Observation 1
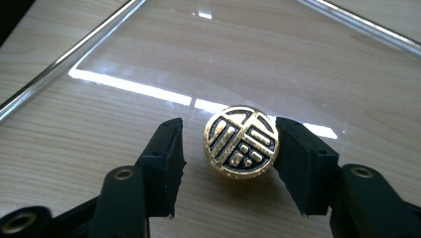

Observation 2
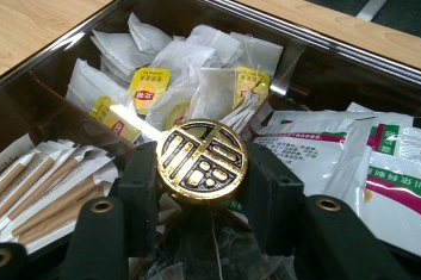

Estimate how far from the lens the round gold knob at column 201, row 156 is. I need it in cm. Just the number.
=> 9.0
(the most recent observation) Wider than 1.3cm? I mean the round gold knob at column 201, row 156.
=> yes
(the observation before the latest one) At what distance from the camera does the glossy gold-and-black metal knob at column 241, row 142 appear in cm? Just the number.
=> 8.2
